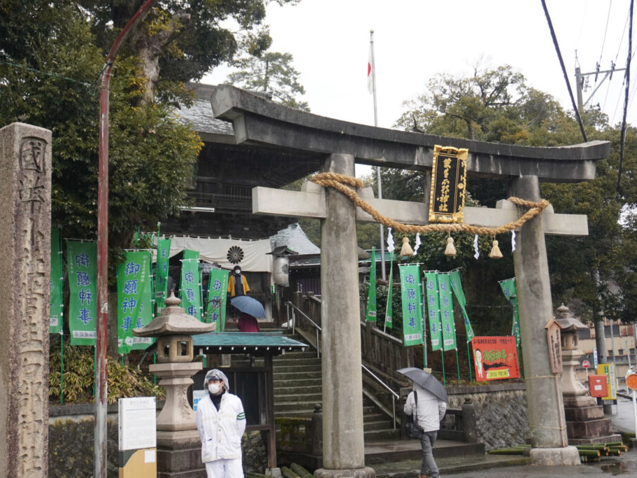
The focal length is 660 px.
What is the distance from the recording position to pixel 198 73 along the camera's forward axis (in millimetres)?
21280

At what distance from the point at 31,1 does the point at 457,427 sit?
551 inches

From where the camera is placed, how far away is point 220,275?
17.7m

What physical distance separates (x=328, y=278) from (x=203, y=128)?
12677 mm

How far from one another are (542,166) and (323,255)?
6112 millimetres

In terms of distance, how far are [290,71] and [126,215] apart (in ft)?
113

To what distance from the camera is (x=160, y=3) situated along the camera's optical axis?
1912 centimetres

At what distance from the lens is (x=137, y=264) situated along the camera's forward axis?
1431 centimetres

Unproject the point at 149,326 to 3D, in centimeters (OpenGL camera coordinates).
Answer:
(-291, -151, -1135)

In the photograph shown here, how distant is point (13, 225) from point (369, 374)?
13.3 meters

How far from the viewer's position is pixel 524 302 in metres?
14.6

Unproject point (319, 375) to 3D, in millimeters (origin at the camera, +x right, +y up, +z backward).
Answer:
(39, -3952, -19162)

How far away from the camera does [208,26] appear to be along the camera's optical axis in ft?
65.4

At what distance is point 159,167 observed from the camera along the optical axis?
544 inches

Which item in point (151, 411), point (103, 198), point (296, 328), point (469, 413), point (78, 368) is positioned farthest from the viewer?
point (296, 328)

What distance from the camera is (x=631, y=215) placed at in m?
25.1

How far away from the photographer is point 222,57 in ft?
69.7

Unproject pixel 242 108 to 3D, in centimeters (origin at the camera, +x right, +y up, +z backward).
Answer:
(-129, 220, -1114)

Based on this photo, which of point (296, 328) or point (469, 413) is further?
point (296, 328)

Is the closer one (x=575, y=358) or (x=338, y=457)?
(x=338, y=457)

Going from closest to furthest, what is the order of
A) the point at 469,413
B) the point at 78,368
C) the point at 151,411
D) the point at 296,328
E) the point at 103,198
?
the point at 151,411 < the point at 103,198 < the point at 78,368 < the point at 469,413 < the point at 296,328

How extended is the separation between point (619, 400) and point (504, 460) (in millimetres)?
27596

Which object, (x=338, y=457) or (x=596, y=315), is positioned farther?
(x=596, y=315)
